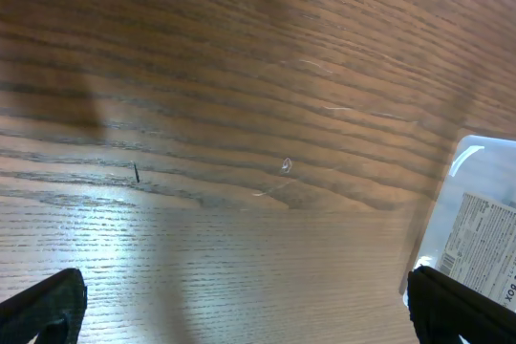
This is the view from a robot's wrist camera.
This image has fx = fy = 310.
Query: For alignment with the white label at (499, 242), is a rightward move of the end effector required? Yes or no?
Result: yes
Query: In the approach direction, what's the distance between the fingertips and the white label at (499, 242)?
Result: 0.092 metres in the pointing direction.
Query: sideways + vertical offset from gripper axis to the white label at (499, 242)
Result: It's 0.159 metres right and 0.058 metres down.
